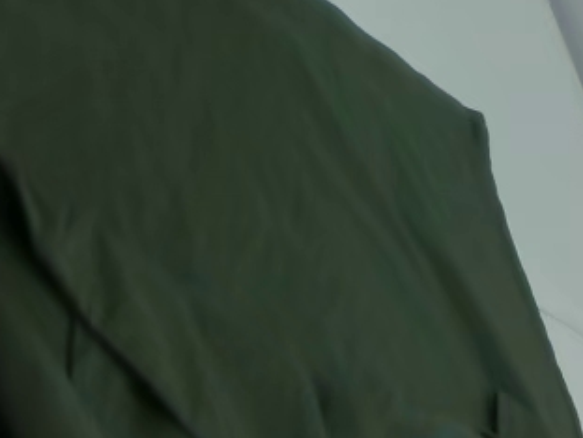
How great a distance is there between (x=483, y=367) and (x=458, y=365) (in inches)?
0.86

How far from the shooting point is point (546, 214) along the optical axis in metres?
0.825

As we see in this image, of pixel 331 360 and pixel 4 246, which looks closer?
pixel 4 246

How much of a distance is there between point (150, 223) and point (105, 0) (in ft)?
0.344

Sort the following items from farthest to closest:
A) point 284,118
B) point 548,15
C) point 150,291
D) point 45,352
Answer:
point 548,15 → point 284,118 → point 150,291 → point 45,352

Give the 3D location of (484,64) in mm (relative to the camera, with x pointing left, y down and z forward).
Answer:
(-144, -116, 876)

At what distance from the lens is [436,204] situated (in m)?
0.639

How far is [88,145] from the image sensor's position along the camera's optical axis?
1.334 feet

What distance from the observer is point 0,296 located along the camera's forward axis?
0.995ft

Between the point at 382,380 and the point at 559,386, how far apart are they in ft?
0.616

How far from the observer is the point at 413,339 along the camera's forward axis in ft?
1.795

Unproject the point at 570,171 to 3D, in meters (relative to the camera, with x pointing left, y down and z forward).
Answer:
(-0.220, -0.037, 0.928)

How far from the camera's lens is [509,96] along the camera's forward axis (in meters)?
0.888

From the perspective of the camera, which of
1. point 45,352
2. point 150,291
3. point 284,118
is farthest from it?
point 284,118

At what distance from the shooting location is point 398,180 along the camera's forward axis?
62.1cm

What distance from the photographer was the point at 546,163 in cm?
88.5

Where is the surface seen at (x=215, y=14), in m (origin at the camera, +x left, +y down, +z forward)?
(0.036, -0.096, 0.537)

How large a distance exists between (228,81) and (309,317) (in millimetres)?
116

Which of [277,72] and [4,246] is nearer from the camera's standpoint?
[4,246]

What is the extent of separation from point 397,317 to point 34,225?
26.8cm

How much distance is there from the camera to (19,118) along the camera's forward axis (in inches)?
14.97

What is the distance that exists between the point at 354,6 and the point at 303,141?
185mm

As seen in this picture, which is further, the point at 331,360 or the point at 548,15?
the point at 548,15
